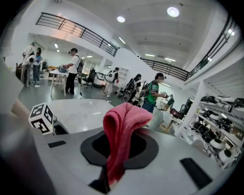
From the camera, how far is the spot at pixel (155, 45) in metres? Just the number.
3.63
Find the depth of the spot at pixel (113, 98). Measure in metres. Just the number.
3.05
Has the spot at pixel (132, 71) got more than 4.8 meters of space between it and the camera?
No.
